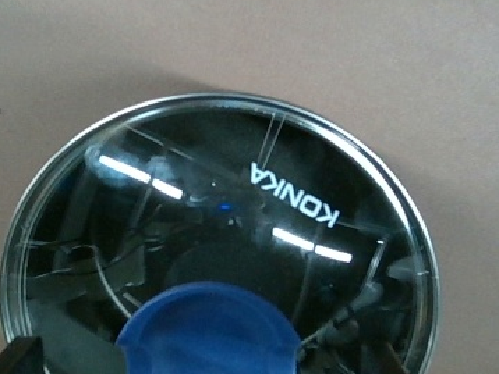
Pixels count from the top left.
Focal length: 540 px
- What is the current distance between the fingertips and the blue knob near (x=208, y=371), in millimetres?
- 4 mm in a straight line.
